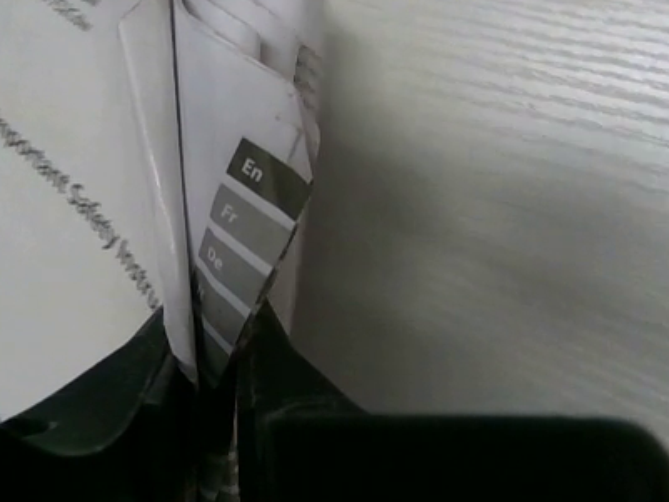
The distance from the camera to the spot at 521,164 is 16.9 cm.
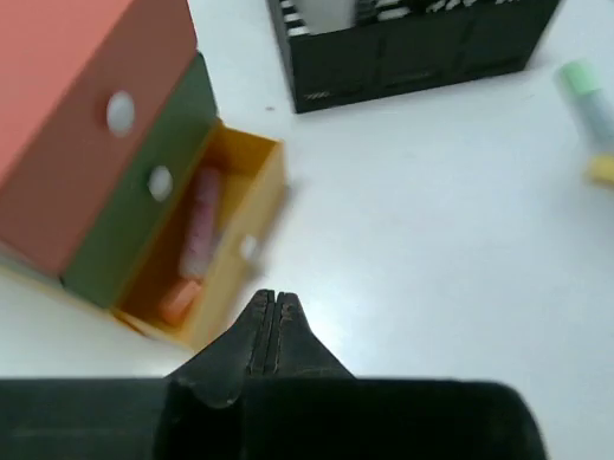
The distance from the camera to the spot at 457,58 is 46.7 cm.
